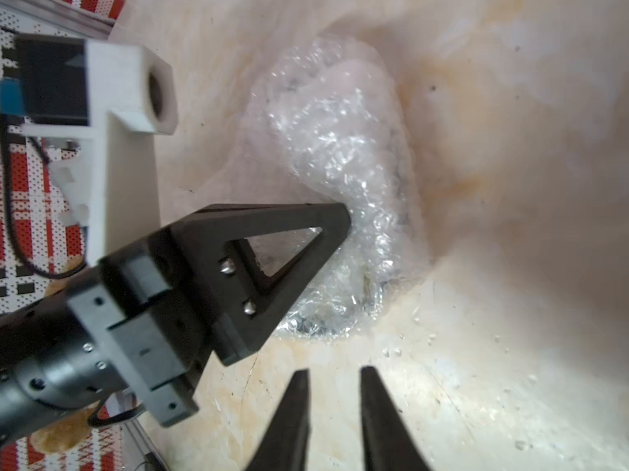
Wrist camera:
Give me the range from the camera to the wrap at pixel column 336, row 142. In this image, the depth of the wrap at pixel column 336, row 142 is roughly 0.132 m.
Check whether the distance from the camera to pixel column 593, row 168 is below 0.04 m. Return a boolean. False
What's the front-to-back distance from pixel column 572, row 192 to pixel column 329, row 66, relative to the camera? Taking pixel column 572, row 192 as the reference, pixel column 329, row 66 is farther away by 0.034 m.
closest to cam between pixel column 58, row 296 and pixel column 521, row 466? Checking pixel column 58, row 296 against pixel column 521, row 466, the one with less depth is pixel column 521, row 466.
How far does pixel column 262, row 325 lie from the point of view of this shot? By my estimate, pixel column 262, row 325 is 0.130 m from the camera.
